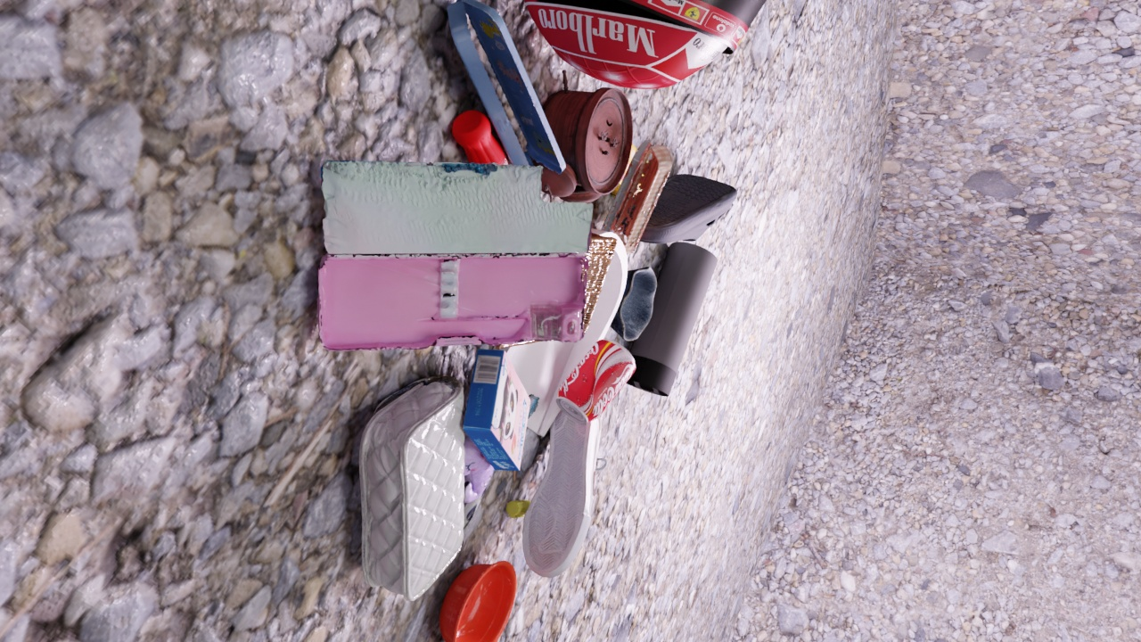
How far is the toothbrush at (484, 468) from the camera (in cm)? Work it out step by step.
Edge pixels: (537, 396), (466, 532)
Real size parallel to the image plane ≈ 18.3 cm
Apparent size = sqrt((537 - 466)^2 + (532 - 396)^2) = 153 px
Focal length ≈ 820 px
Distance from the camera = focal length * real size / apparent size = 820 * 18.3 / 153 = 98.1 cm
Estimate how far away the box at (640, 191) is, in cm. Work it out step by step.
Edge pixels: (667, 147), (624, 244)
Real size parallel to the image plane ≈ 13.4 cm
Apparent size = sqrt((667 - 624)^2 + (244 - 147)^2) = 106 px
Distance from the camera = focal length * real size / apparent size = 820 * 13.4 / 106 = 103.7 cm
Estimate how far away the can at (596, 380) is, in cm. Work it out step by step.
Edge pixels: (612, 342), (559, 404)
Real size parallel to the image plane ≈ 10.6 cm
Apparent size = sqrt((612 - 559)^2 + (404 - 342)^2) = 82 px
Distance from the camera = focal length * real size / apparent size = 820 * 10.6 / 82 = 106.0 cm
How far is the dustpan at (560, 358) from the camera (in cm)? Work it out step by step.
Edge pixels: (627, 259), (527, 423)
Real size parallel to the image plane ≈ 24.1 cm
Apparent size = sqrt((627 - 527)^2 + (423 - 259)^2) = 192 px
Distance from the camera = focal length * real size / apparent size = 820 * 24.1 / 192 = 102.9 cm
